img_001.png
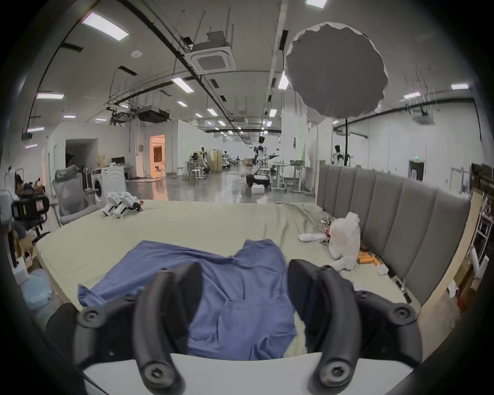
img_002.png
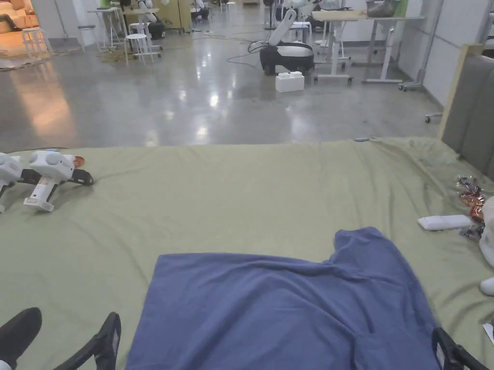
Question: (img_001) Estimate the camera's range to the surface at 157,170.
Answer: 21.8 feet

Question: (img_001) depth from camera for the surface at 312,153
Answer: 11.6 feet

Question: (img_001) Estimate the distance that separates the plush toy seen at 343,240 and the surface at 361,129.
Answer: 31.7 feet

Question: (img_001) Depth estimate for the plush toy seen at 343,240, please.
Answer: 1.6 feet

